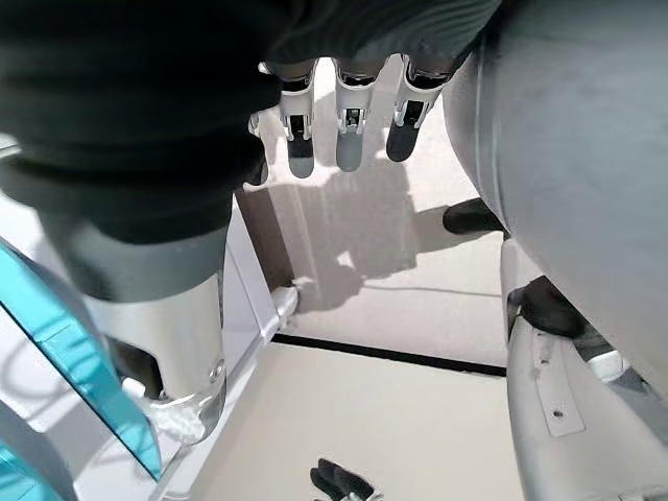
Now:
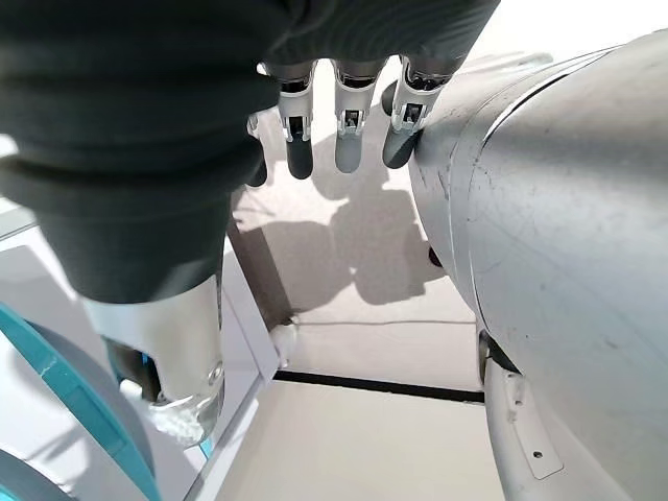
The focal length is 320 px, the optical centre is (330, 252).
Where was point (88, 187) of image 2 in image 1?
on the gripper
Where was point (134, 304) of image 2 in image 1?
on the gripper
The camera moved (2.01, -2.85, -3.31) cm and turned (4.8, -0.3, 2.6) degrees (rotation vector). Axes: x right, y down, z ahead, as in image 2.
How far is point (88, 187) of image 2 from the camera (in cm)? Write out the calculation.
Same point in image 1: it moves with the camera, so can't triangulate
Estimated depth ≈ 4.5 cm
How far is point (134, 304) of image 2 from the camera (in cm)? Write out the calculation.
Same point in image 1: it moves with the camera, so can't triangulate
Estimated depth ≈ 5.7 cm
